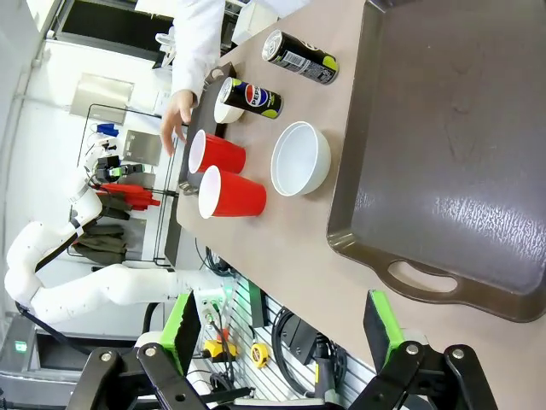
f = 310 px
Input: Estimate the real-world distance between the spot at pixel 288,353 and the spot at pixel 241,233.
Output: A straight line from the spot at pixel 288,353 to the spot at pixel 241,233 would be 12.3 inches long.
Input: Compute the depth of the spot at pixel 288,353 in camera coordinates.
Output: Seen from the camera, the spot at pixel 288,353 lies at a depth of 27.2 inches.
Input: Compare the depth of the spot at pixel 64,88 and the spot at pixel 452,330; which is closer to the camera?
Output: Comparing the spot at pixel 64,88 with the spot at pixel 452,330, the nearer to the camera is the spot at pixel 452,330.
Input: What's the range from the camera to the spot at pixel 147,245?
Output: Measured from the camera, the spot at pixel 147,245 is 160.8 inches away.
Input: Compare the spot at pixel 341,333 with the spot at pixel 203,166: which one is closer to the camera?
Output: Checking the spot at pixel 341,333 against the spot at pixel 203,166, the one with less depth is the spot at pixel 341,333.
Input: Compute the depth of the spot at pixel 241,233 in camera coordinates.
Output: The camera sees the spot at pixel 241,233 at a depth of 26.3 inches.
